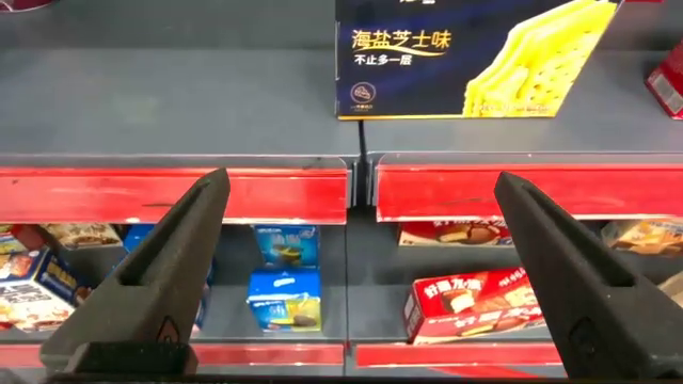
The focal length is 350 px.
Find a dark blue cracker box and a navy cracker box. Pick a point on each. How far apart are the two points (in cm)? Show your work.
Dark blue cracker box: pixel (283, 297), depth ≈ 46.5 cm
Navy cracker box: pixel (442, 58), depth ≈ 21.6 cm
Offset across the image ≈ 26.4 cm
Depth offset = 46.5 - 21.6 = 24.9 cm
Straight-line distance = √(offset across the image² + depth offset²) = √(26.4² + 24.9²) = 36.3 cm
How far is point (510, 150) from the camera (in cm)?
23.1
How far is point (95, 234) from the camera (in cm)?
60.9
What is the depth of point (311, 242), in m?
0.535
